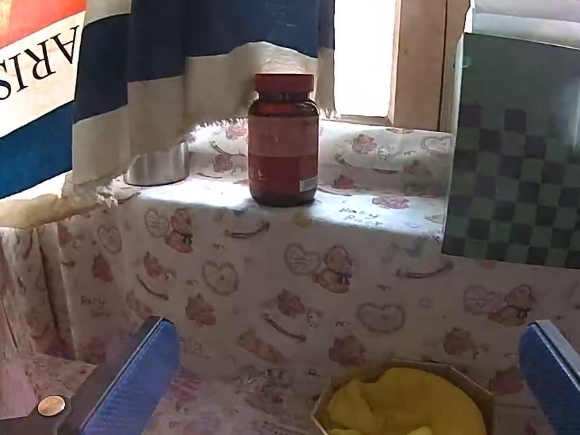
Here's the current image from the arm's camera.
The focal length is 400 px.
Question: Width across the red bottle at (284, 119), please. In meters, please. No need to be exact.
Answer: In reality, the red bottle at (284, 119) is 0.05 m wide.

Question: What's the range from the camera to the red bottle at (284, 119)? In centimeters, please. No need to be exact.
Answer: The depth of the red bottle at (284, 119) is 29 cm.

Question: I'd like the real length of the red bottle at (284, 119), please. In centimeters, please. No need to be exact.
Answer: Tip to tip, the red bottle at (284, 119) measures about 10 cm.

